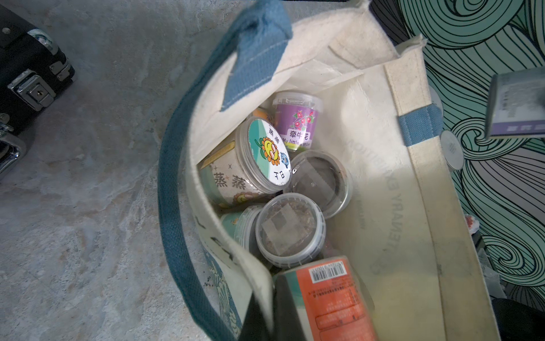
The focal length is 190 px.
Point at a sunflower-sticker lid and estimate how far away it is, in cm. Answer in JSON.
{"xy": [269, 151], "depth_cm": 21.7}
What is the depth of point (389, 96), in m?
0.22
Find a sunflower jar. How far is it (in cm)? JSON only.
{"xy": [247, 167], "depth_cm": 20.3}
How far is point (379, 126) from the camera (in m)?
0.24
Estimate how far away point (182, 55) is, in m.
0.31
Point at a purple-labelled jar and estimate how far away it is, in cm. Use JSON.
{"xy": [298, 108], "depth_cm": 24.3}
